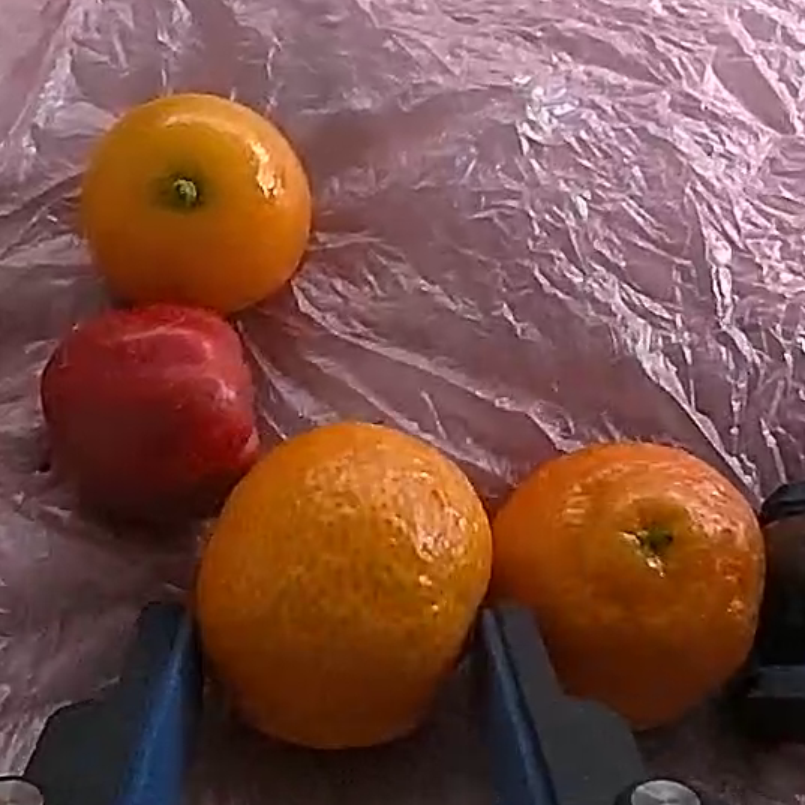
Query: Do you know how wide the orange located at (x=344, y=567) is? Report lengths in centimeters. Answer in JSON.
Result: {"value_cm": 3.4}
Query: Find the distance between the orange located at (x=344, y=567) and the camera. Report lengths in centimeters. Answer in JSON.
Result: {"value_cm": 10.5}
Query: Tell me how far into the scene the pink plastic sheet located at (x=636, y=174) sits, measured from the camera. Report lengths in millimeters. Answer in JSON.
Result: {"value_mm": 166}
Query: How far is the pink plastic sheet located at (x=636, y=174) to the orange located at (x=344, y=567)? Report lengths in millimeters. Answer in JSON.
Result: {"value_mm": 104}
